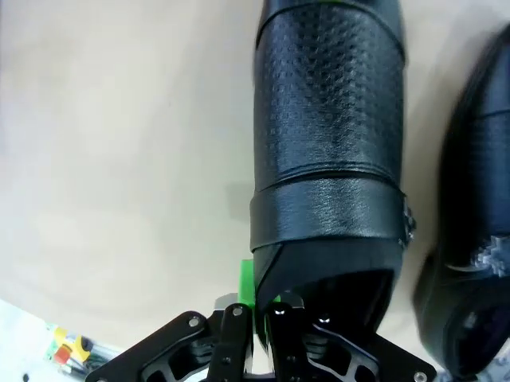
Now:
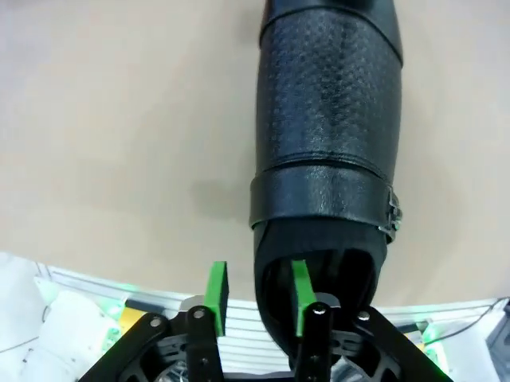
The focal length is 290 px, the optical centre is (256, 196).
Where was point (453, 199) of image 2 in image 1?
[169, 298]
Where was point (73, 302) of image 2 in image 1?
[29, 318]
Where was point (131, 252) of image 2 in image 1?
[20, 295]
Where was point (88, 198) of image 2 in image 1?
out of view
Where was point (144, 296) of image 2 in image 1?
hidden
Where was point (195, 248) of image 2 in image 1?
[42, 299]
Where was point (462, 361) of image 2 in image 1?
out of view
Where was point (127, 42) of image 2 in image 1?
out of view
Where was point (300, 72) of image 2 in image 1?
moved
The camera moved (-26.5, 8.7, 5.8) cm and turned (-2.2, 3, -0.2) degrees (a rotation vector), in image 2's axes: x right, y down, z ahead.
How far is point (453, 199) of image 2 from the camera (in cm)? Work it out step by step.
In image 1: (169, 298)
Lens distortion: too large to triangulate
Depth ≈ 20.4 cm
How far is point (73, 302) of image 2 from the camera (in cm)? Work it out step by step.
In image 1: (29, 318)
Lens distortion: too large to triangulate
Depth ≈ 46.3 cm
